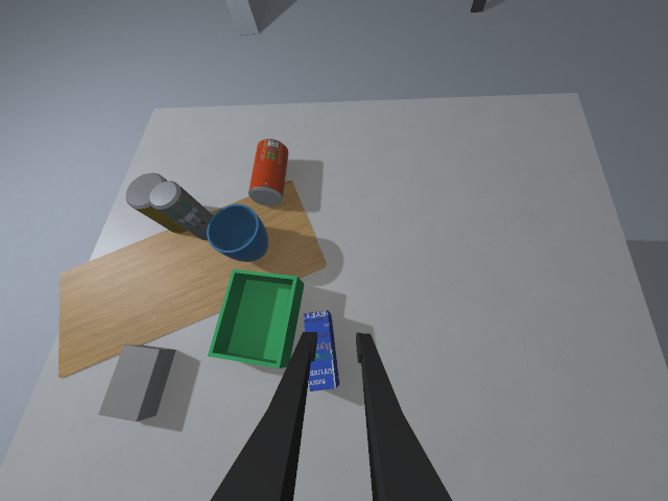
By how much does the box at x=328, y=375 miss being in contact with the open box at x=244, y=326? 2.0 cm
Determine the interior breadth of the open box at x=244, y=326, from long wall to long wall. 10.4 cm
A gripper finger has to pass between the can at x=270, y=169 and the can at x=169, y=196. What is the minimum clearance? 8.1 cm
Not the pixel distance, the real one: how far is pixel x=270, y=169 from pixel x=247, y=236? 13.8 cm
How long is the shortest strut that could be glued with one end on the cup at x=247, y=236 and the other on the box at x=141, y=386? 18.3 cm
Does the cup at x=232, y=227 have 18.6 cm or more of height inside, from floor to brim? no
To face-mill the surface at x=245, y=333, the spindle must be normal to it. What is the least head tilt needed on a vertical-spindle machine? 0 deg
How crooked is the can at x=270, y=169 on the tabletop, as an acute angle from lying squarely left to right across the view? 88 deg
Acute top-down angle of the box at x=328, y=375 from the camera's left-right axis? 83 deg
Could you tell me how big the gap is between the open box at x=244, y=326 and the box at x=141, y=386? 9.3 cm
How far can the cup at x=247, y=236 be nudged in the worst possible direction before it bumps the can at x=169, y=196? 4.1 cm
